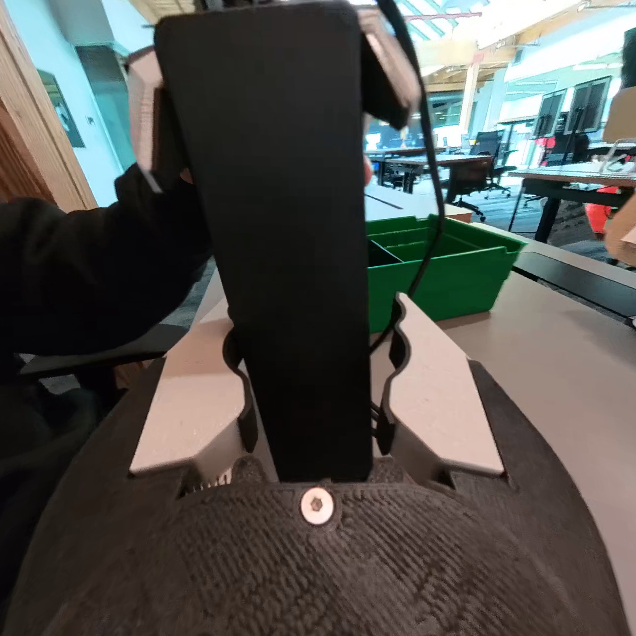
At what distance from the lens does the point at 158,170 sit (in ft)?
0.202

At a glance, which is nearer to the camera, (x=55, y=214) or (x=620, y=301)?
(x=55, y=214)

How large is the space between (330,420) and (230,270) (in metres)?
0.070

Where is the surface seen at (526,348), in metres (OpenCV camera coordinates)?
(0.250, 0.037, 0.330)

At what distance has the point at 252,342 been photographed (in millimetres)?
96

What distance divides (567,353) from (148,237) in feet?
1.497

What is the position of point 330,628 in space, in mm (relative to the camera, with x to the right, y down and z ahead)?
(2, 42, 38)

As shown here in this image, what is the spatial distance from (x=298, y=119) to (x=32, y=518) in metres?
0.327

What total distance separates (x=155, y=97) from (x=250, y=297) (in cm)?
5.4

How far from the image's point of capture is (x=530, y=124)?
178.53 inches

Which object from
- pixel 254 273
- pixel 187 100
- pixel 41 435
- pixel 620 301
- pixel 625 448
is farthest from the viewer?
pixel 620 301

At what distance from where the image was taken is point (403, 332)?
3.95 inches

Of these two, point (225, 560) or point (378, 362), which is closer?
point (225, 560)

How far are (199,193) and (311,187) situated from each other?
0.030 meters

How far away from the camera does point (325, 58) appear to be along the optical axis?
61 mm

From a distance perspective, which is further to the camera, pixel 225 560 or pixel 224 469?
pixel 224 469

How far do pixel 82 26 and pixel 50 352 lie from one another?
576.8cm

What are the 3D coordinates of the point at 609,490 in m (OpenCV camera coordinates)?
(0.207, 0.123, 0.197)

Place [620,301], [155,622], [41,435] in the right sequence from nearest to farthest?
[155,622] < [41,435] < [620,301]

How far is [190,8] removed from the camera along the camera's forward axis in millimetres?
4102

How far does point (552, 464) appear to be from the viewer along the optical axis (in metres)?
0.061

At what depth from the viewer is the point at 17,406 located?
26.3cm

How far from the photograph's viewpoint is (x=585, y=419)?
0.245 m
